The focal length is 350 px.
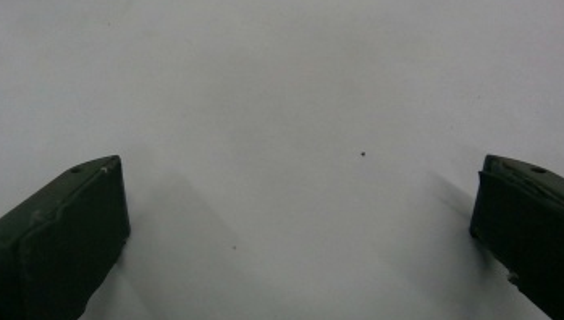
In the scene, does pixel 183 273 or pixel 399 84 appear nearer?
pixel 183 273

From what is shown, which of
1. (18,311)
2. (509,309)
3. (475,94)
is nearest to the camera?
(18,311)

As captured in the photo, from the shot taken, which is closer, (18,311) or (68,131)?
(18,311)

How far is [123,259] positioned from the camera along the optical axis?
0.302ft

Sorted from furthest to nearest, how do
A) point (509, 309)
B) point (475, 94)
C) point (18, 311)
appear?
point (475, 94) > point (509, 309) > point (18, 311)

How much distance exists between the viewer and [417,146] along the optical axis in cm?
10.8

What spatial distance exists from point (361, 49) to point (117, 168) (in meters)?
0.088

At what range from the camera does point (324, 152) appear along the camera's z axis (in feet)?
0.348

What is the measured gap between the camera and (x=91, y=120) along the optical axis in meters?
0.108

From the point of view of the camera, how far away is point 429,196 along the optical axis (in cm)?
10.2

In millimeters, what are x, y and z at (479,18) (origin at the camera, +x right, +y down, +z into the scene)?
(72, -52, 129)

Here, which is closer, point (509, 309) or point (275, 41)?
point (509, 309)

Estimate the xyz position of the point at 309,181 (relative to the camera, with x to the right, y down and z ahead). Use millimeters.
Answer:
(8, 6, 102)

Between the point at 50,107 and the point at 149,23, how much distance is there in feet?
0.147

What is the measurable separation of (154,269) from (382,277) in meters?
0.059

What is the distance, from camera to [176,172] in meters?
0.102

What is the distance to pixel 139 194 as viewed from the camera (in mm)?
99

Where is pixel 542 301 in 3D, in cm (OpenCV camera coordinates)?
(4.9, 2.7, 7.0)

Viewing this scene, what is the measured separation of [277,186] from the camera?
101mm

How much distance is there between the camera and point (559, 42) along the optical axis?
12.6cm

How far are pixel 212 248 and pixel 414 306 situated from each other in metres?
0.054

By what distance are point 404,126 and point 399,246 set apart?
0.121 ft

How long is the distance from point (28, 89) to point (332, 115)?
10.0cm
